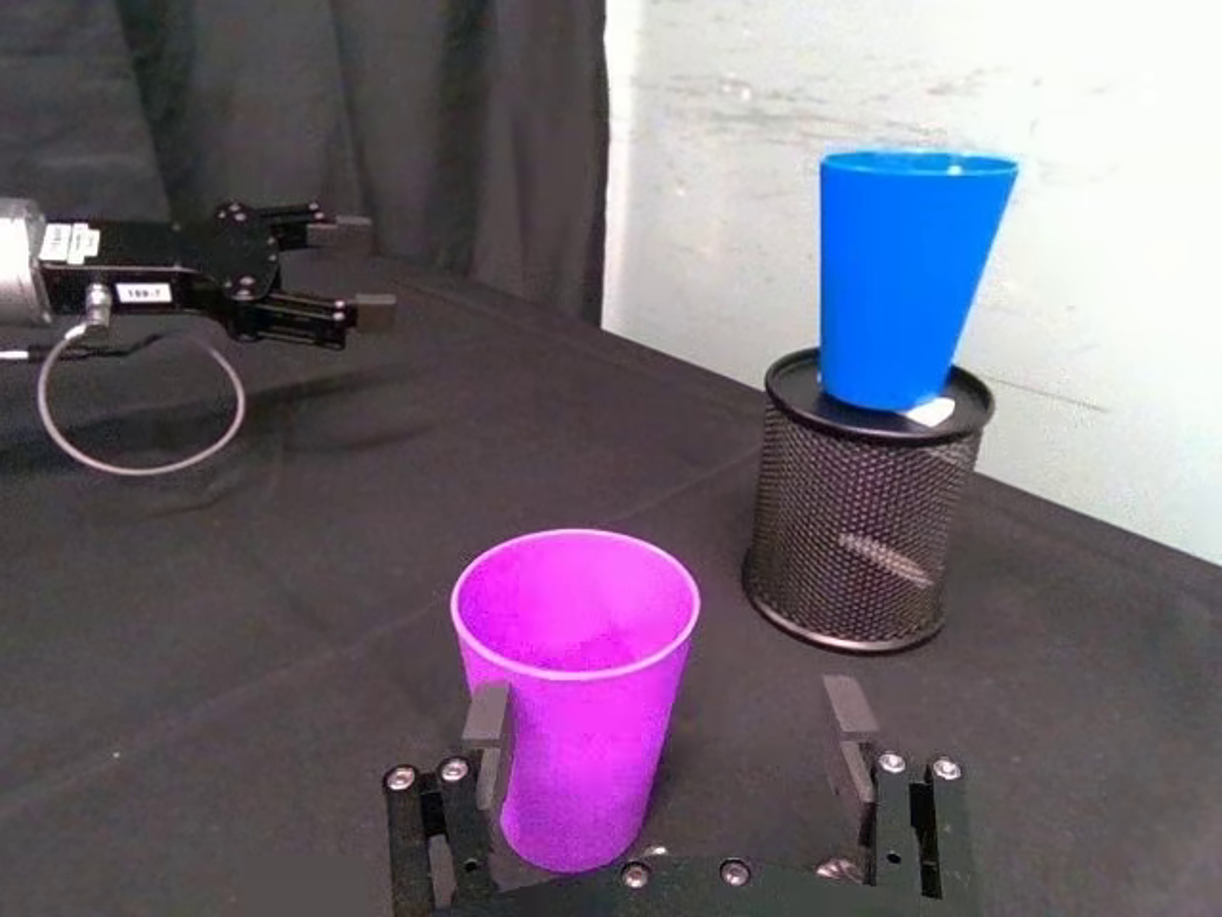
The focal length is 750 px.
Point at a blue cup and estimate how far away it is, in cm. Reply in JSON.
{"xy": [909, 220], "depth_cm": 22.9}
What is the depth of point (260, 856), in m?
0.214
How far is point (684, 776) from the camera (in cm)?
24.5
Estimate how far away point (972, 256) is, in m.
0.238
